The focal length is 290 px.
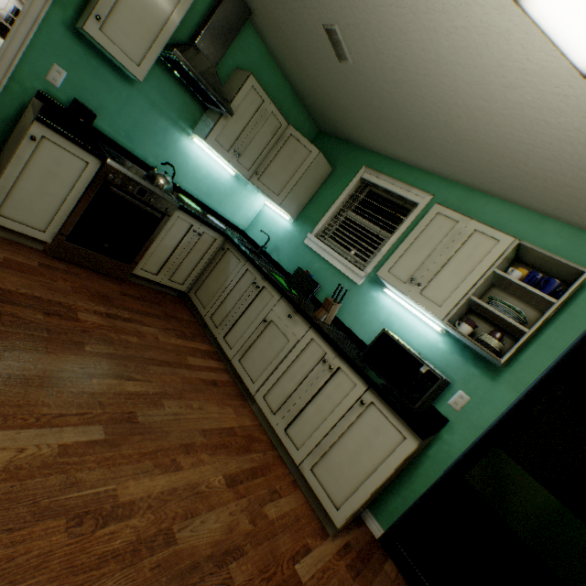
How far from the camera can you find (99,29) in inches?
74.1

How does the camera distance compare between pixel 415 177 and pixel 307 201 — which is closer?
pixel 415 177

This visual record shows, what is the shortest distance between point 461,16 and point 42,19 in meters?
2.52

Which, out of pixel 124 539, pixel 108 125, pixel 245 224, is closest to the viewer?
pixel 124 539

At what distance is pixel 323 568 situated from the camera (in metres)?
1.56

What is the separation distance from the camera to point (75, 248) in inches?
89.0

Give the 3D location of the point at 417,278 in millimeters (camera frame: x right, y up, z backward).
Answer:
(906, 103, -2123)

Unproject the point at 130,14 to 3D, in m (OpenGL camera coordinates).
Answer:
(-1.07, 1.83, -1.92)

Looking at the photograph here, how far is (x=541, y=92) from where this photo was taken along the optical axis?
4.49 ft

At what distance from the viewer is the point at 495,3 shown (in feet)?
3.91

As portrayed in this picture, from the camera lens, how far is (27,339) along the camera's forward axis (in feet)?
4.97

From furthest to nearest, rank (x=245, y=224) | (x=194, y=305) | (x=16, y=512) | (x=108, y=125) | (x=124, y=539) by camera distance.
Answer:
(x=245, y=224) → (x=194, y=305) → (x=108, y=125) → (x=124, y=539) → (x=16, y=512)

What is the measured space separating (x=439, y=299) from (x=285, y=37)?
2436 millimetres

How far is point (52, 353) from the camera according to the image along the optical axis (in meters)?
1.54

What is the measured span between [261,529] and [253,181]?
9.45 ft

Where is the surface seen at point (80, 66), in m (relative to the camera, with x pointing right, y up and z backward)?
(-1.55, 1.65, -2.14)

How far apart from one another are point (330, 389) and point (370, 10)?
2.26m

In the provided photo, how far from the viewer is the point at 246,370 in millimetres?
2426

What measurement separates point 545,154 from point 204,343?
9.14 feet

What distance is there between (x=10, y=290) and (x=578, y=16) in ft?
8.14

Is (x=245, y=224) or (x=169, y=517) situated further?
(x=245, y=224)

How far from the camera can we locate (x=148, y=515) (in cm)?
121

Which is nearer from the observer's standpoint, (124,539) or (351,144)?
(124,539)
